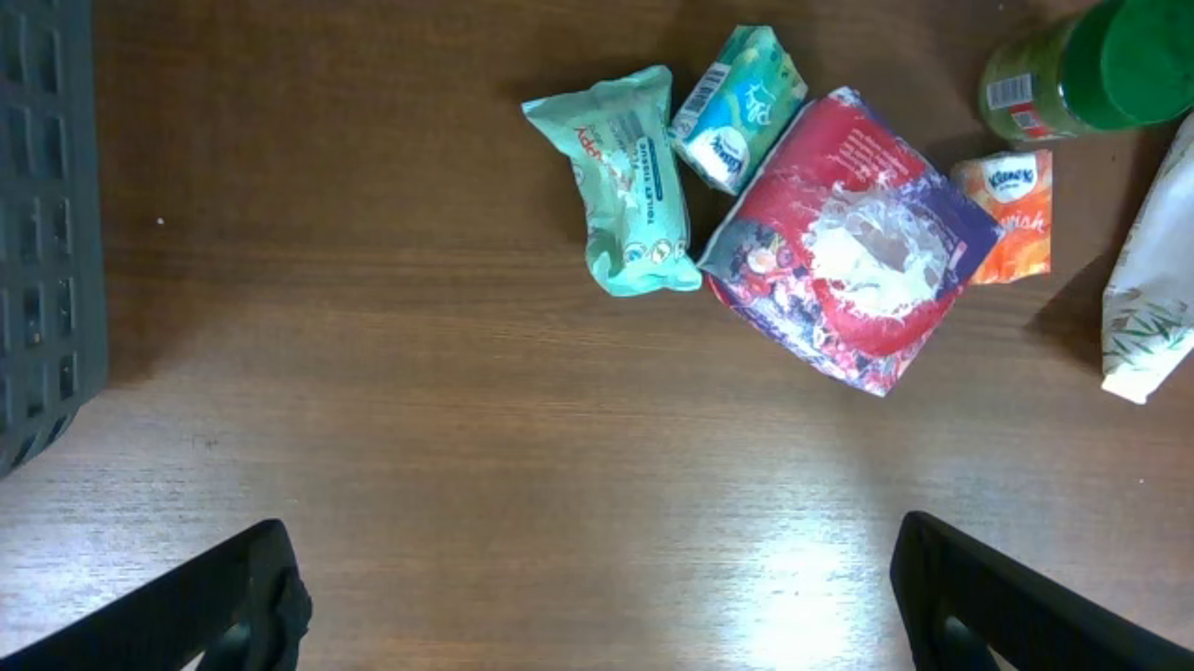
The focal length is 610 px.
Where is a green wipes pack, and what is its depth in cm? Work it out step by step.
Location: (603, 123)
Edge pixels: (595, 87), (653, 289)
Size in the image = sqrt((653 - 595)^2 + (289 - 87)^2) = 210 px
Actual size: about 11.3 cm
Depth = focal length * actual size / size in the image = 610 * 11.3 / 210 = 32.8 cm
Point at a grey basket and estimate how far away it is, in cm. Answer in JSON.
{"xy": [51, 254], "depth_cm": 27.8}
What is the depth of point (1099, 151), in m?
0.397
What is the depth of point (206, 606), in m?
0.074
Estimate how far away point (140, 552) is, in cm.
35.8
